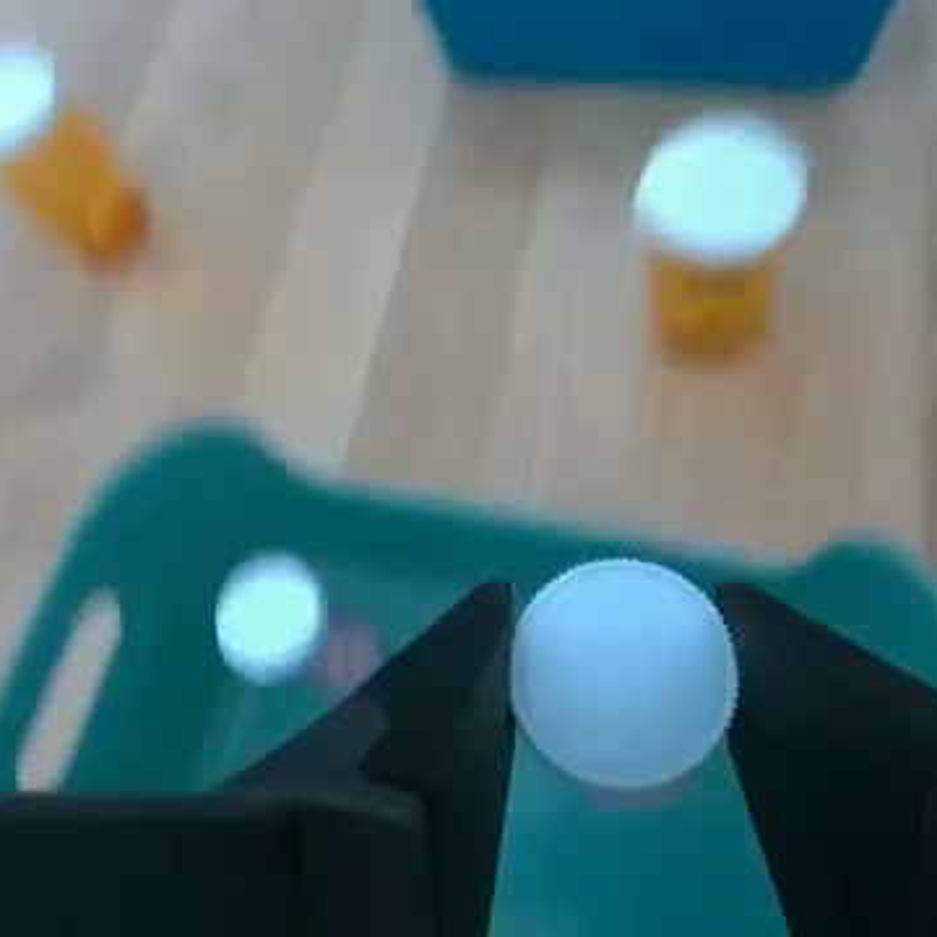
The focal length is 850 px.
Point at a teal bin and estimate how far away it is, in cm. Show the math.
Pixel: (753, 42)
Edge pixels: (441, 44), (875, 44)
Span in the image = 875 - 441 = 434 px
Actual span: about 16.1 cm
Distance from the camera = focal length * actual span / span in the image = 850 * 16.1 / 434 = 31.5 cm
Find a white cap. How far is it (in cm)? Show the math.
Pixel: (625, 667)
Edge pixels: (623, 560), (623, 789)
Span in the image = 789 - 560 = 229 px
Actual span: about 2.5 cm
Distance from the camera = focal length * actual span / span in the image = 850 * 2.5 / 229 = 9.3 cm
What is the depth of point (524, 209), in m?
0.316
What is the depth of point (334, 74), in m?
0.355
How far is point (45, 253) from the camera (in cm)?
33.6
